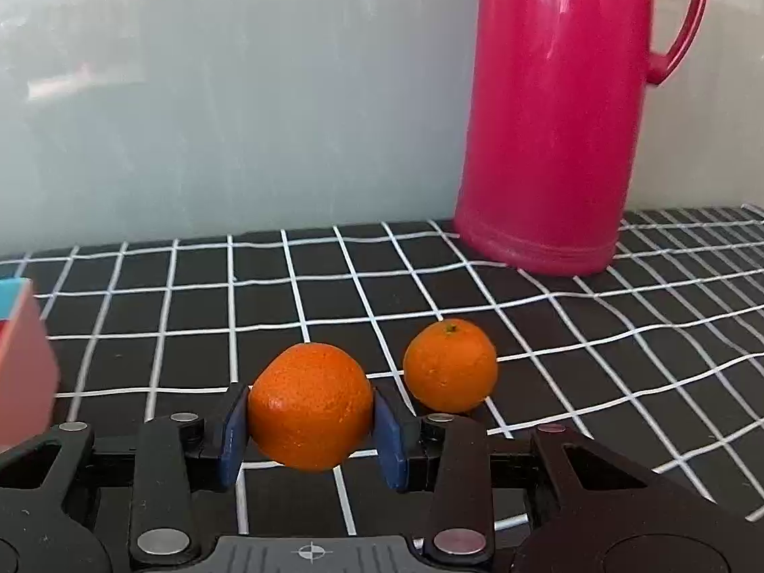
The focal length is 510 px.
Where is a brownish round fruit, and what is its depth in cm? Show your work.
Pixel: (449, 367)
Endpoints: (417, 398), (485, 334)
Size in pixels = sqrt((485 - 417)**2 + (398 - 334)**2) = 93 px
Real size ~ 4.0 cm
Distance = focal length * real size / size in pixels = 510 * 4.0 / 93 = 21.9 cm
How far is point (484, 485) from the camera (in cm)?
7.4
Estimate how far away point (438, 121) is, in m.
0.387
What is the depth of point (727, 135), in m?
0.428
